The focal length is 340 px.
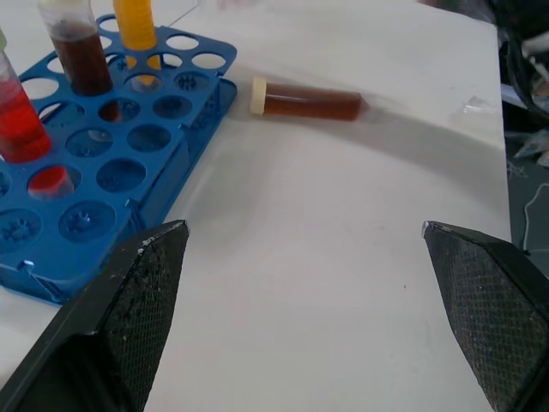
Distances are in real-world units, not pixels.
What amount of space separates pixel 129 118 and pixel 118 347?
222mm

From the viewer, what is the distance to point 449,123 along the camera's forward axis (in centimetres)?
35.8

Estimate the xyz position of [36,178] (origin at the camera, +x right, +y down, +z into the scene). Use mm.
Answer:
(-148, -17, 208)

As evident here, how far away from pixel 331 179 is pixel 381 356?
0.14m

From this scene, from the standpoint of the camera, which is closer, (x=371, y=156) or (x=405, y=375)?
(x=405, y=375)

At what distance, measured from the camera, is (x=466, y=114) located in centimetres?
37.3

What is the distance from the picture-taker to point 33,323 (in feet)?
0.62

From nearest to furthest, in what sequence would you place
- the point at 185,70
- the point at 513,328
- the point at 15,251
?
1. the point at 513,328
2. the point at 15,251
3. the point at 185,70

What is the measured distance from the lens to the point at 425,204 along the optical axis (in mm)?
282

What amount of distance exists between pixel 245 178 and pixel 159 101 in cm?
8.7

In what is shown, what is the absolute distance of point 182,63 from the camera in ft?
0.92

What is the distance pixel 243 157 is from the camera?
28.9 centimetres

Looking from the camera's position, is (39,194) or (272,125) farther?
(272,125)

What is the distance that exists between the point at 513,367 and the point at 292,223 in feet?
0.63

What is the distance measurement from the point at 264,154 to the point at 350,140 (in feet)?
0.28

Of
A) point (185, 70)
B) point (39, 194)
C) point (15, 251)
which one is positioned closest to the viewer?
point (15, 251)

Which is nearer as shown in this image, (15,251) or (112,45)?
(15,251)

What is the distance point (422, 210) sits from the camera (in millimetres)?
277

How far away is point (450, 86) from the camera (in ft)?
1.33

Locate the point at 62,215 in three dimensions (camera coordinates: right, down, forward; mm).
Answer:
(-118, 5, 187)

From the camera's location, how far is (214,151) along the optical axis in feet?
0.95

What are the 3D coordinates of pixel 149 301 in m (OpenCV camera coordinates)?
(-0.027, 0.020, 0.073)

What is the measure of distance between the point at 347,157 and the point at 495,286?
246mm
